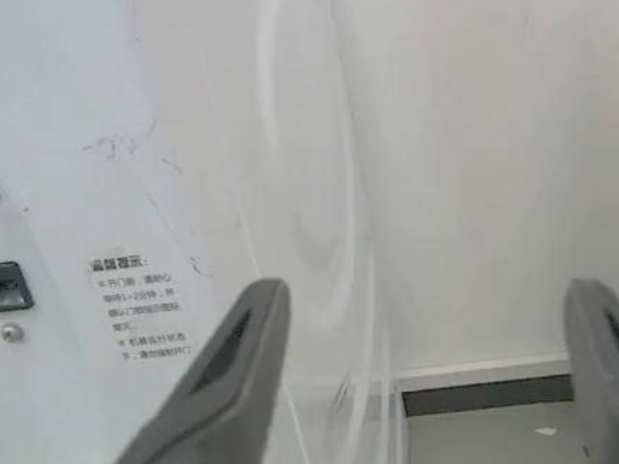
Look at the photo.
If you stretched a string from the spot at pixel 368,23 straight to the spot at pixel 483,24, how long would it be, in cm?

approx. 12.0 cm

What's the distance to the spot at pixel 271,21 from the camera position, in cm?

approx. 43.5 cm

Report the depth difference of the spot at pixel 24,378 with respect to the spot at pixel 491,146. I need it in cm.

approx. -42.3 cm

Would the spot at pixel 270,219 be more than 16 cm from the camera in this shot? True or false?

true

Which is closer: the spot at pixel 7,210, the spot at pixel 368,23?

the spot at pixel 7,210

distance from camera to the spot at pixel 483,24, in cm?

approx. 71.7 cm

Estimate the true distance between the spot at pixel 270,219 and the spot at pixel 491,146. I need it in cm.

approx. 45.5 cm

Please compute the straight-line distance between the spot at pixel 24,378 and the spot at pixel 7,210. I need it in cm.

approx. 8.4 cm

